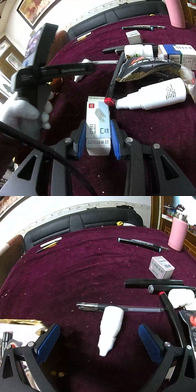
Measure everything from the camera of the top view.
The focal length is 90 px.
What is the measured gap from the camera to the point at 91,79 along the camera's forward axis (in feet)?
0.670

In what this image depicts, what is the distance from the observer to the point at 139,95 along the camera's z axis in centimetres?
10.0

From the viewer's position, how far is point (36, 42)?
9.5 centimetres

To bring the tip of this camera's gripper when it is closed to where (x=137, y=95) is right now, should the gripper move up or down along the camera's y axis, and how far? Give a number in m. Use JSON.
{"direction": "up", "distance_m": 0.041}

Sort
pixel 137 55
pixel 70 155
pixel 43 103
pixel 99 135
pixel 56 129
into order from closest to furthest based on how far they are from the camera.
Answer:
pixel 70 155
pixel 99 135
pixel 43 103
pixel 137 55
pixel 56 129

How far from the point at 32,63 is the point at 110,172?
0.175m

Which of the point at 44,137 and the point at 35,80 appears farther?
the point at 44,137

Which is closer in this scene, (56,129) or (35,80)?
(35,80)

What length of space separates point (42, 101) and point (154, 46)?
216mm

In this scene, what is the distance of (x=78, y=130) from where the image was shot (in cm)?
9.0

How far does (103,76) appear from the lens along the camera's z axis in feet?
0.624

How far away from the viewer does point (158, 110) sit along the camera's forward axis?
0.101 m

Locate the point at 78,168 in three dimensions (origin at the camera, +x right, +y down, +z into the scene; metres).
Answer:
(-0.029, 0.104, 0.105)

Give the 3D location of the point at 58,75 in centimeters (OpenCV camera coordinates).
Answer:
(-5.6, -3.2, 12.2)

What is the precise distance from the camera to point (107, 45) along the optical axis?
0.903ft

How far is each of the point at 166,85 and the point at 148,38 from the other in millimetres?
210

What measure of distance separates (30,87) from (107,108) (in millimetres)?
109

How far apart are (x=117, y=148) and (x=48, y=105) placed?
0.128 m

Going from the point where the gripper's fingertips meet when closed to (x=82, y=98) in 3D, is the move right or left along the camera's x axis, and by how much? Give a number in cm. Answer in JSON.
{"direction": "left", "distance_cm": 3.2}

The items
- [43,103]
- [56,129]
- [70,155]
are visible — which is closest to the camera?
[70,155]

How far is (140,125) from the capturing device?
0.103 metres

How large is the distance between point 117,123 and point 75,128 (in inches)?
2.92

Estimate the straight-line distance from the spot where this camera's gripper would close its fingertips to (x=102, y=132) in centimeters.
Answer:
2.9

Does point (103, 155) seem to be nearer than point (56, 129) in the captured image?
Yes

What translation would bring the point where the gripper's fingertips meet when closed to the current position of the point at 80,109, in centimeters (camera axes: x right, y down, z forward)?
(-3.3, -1.7, 4.1)

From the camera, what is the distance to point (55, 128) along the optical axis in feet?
0.572

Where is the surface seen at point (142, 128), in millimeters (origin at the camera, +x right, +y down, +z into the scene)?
(54, 37, 101)
